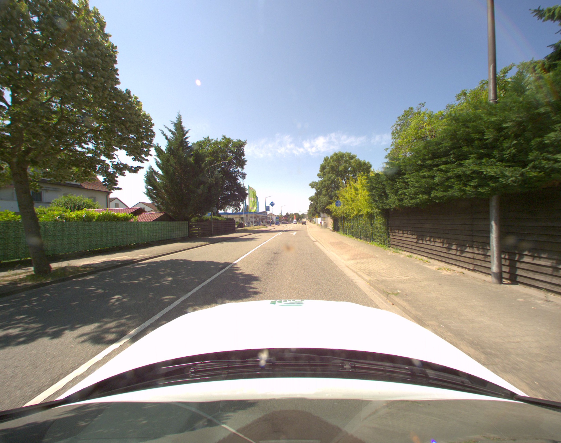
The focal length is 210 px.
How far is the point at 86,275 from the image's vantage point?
6.78 metres

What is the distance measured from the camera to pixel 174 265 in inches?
331

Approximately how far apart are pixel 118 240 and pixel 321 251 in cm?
1171

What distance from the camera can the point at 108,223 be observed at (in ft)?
38.8

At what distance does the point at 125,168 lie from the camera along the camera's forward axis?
7923 millimetres

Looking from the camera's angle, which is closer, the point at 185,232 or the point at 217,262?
the point at 217,262

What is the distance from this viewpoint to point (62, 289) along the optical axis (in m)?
5.35

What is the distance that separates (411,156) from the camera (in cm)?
602

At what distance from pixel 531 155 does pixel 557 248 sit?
1.69m

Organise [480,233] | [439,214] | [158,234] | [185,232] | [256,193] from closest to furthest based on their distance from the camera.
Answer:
[480,233], [439,214], [158,234], [185,232], [256,193]

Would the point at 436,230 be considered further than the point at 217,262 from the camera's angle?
No

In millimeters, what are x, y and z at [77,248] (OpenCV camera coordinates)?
(-9861, 1337, 10014)

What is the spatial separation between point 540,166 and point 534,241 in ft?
5.39

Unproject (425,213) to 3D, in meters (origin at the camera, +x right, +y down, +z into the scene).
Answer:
(4.85, -0.24, 7.20)

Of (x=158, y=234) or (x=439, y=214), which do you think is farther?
(x=158, y=234)

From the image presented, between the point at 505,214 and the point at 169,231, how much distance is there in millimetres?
18863

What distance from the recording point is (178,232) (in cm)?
1829

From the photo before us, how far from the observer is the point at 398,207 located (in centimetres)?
796

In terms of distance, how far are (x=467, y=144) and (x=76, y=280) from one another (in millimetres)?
10459

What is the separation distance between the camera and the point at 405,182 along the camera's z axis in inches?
275

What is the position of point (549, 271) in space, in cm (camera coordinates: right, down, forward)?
(462, 88, 366)

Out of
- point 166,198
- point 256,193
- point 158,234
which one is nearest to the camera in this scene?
point 158,234

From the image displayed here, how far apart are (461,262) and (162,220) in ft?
62.3
